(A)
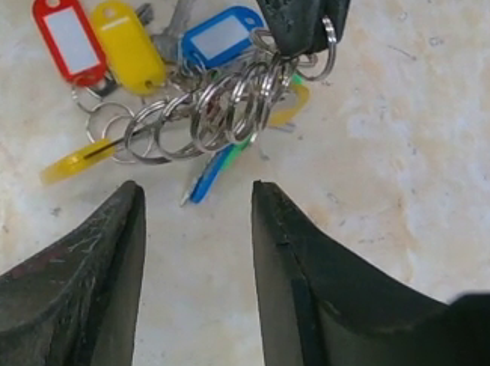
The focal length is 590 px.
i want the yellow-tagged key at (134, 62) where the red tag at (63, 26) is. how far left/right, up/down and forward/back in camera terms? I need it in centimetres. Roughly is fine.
left by 3 cm; up by 2 cm; forward by 0 cm
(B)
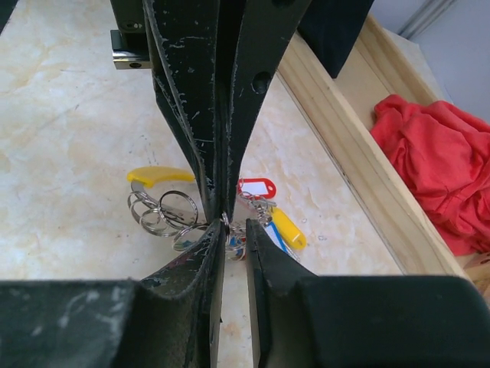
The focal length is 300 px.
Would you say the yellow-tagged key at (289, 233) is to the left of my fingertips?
no
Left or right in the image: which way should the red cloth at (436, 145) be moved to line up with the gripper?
left
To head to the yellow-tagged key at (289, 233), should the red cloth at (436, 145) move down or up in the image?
down
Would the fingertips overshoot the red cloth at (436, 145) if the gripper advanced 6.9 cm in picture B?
no
